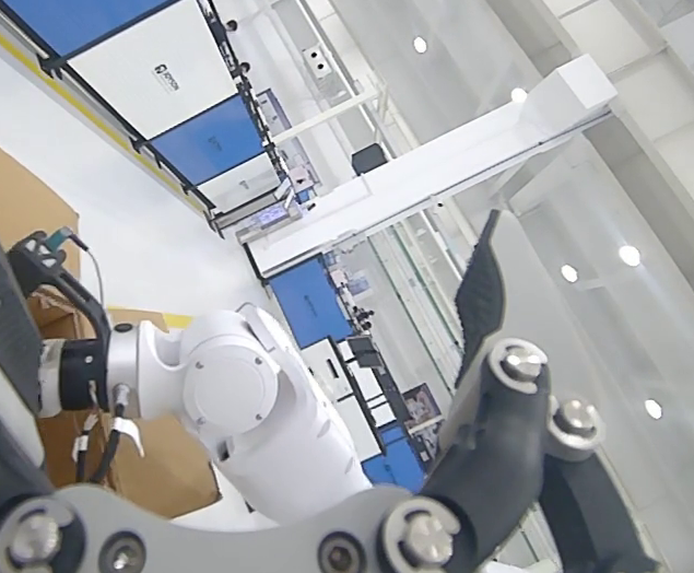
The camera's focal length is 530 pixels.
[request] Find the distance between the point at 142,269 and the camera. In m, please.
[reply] 3.055 m.
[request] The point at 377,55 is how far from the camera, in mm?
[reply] Approximately 7771 mm.
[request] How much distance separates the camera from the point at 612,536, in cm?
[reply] Roughly 8.6 cm.
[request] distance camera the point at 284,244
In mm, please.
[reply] I'd say 6569 mm.
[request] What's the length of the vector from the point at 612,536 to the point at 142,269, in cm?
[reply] Close to 322.8 cm.
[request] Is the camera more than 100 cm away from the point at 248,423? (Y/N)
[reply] N
